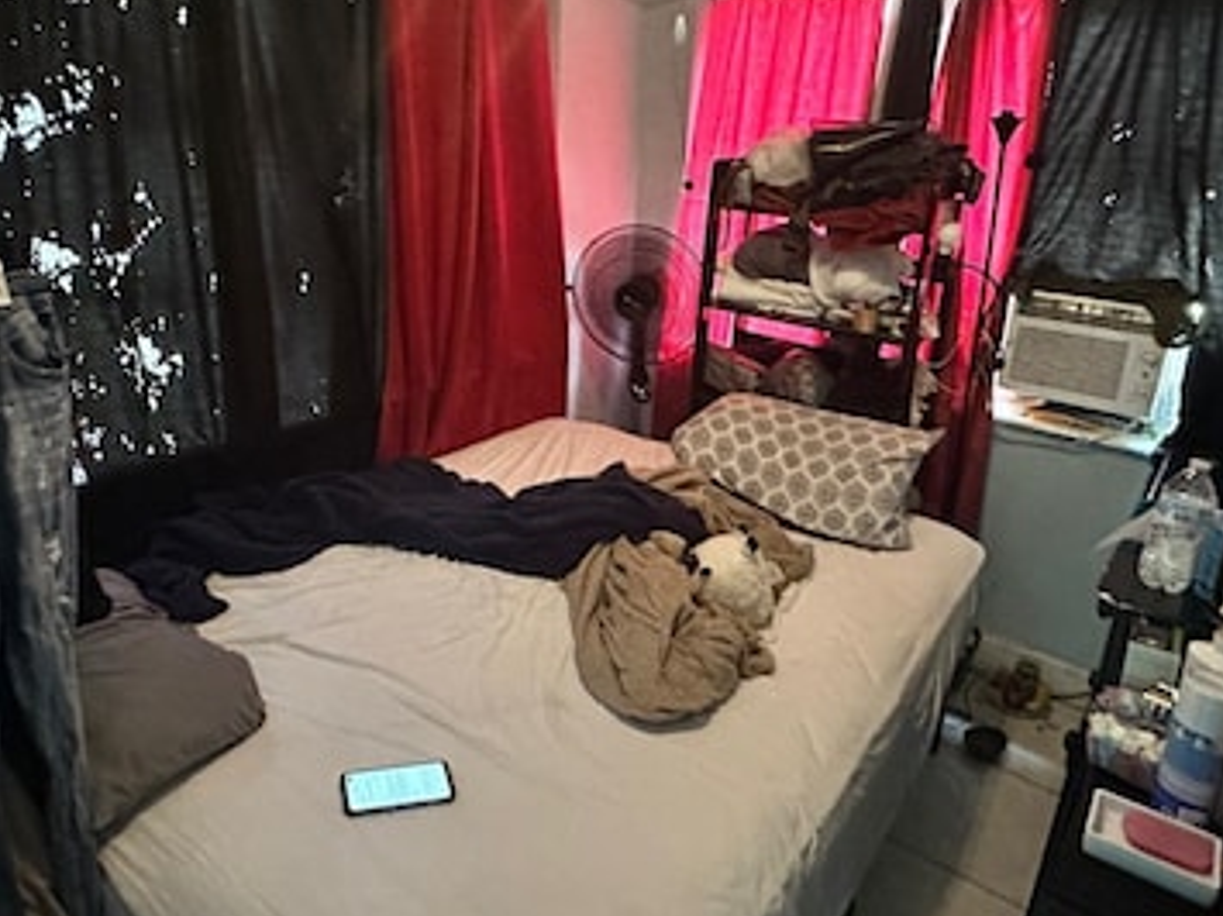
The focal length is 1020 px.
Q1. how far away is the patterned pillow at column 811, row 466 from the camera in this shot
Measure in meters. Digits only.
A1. 2.374

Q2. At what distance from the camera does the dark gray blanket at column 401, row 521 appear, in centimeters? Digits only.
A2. 219.6

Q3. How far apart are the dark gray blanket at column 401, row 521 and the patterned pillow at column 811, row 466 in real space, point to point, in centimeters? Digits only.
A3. 94.7

